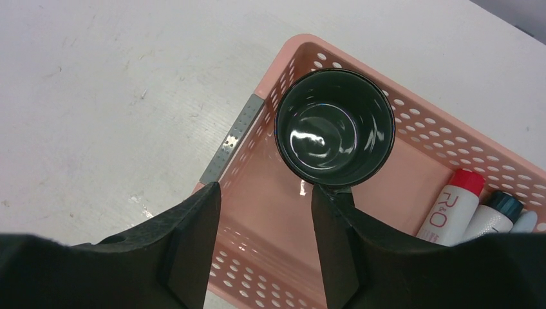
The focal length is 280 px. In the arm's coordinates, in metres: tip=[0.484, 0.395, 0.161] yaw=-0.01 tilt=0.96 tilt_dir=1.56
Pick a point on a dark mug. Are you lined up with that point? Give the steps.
Dark mug: at (334, 118)
Where the gripper would land, going straight down: (267, 183)
Gap right in the image ≈ 0.067 m
Gap up in the image ≈ 0.065 m
Image right, in the arm's axes = (cos(yaw), sin(yaw)) = (cos(-0.01), sin(-0.01)) = (1.000, -0.010)
Image up, in the arm's axes = (-sin(yaw), cos(yaw)) = (0.010, 1.000)
Move = gap right * image right + gap up * image up = 0.067 * (1.000, -0.010) + 0.065 * (0.010, 1.000) = (0.068, 0.064) m
Goal = tip + move = (0.484, 0.395) + (0.068, 0.064) = (0.552, 0.459) m
Length of the move = sqrt(0.068^2 + 0.064^2) = 0.093 m
Lined up (within 0.02 m)? 0.093 >= 0.02, so no
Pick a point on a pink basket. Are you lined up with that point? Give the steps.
Pink basket: at (266, 266)
Where the gripper would land, going straight down: (267, 183)
Gap right in the image ≈ -0.001 m
Gap up in the image ≈ -0.086 m
Image right, in the arm's axes = (cos(yaw), sin(yaw)) = (cos(-0.01), sin(-0.01)) = (1.000, -0.010)
Image up, in the arm's axes = (-sin(yaw), cos(yaw)) = (0.010, 1.000)
Move = gap right * image right + gap up * image up = -0.001 * (1.000, -0.010) + (-0.086) * (0.010, 1.000) = (-0.002, -0.086) m
Goal = tip + move = (0.484, 0.395) + (-0.002, -0.086) = (0.482, 0.309) m
Length of the move = sqrt((-0.002)^2 + (-0.086)^2) = 0.086 m
Lined up (within 0.02 m)? 0.086 >= 0.02, so no
